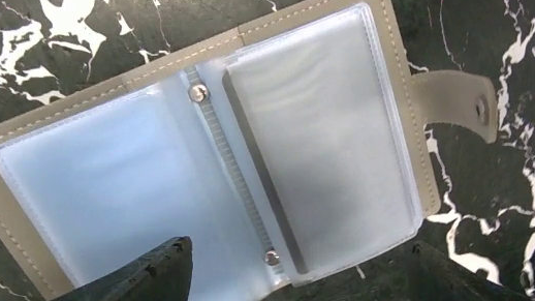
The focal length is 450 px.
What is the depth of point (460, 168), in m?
0.21
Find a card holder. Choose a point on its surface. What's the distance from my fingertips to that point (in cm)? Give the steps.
Where the fingertips would meet: pixel (296, 251), depth ≈ 14.9 cm
Card holder: pixel (246, 149), depth ≈ 15.8 cm
Forward = object depth - fingertip depth = 15.8 - 14.9 = 0.9 cm
Right of the fingertips ≈ -1.8 cm
Down from the fingertips ≈ -3.5 cm
Distance = sqrt(forward^2 + right^2 + down^2) = sqrt(0.9^2 + (-1.8)^2 + (-3.5)^2) = 4.0 cm
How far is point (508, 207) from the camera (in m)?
0.22
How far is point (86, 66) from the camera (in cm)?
14.7
